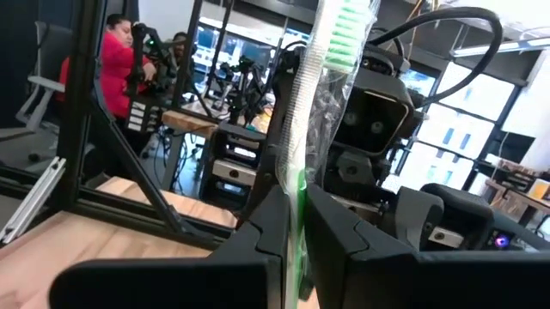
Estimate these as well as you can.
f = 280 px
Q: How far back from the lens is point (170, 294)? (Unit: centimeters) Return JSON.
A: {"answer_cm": 3.6}
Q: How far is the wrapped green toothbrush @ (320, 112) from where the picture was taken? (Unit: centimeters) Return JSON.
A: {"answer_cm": 12.3}
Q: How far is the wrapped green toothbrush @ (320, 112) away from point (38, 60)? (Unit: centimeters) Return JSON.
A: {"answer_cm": 240.2}
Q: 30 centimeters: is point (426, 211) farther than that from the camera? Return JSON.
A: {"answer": false}
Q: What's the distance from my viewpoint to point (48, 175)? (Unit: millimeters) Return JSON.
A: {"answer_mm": 484}
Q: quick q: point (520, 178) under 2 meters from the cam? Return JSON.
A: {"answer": false}
